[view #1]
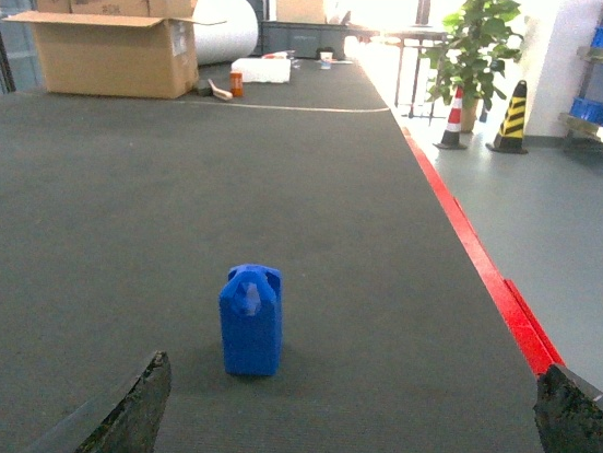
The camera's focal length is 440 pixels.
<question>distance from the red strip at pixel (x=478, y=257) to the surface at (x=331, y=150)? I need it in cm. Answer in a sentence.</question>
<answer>That's roughly 51.5 cm.</answer>
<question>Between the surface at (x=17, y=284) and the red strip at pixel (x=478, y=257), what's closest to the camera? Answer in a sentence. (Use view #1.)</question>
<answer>That would be the surface at (x=17, y=284).</answer>
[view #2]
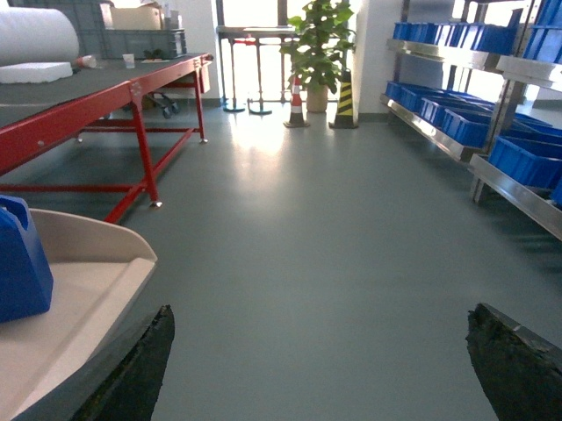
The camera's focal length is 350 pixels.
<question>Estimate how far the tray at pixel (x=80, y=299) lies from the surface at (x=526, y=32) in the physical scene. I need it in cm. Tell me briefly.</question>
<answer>About 236.8 cm apart.</answer>
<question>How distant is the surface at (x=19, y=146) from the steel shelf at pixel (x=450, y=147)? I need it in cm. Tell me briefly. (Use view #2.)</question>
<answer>Around 238.9 cm.</answer>
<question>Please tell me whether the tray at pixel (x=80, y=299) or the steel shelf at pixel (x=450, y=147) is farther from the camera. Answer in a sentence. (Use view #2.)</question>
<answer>The steel shelf is further away.</answer>
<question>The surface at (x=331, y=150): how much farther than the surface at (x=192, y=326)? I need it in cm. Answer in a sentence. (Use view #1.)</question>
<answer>The surface at (x=331, y=150) sits 58.4 cm further back.</answer>
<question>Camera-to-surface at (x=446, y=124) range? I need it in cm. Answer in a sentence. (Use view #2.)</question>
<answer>The surface at (x=446, y=124) sits about 253.2 cm away.</answer>
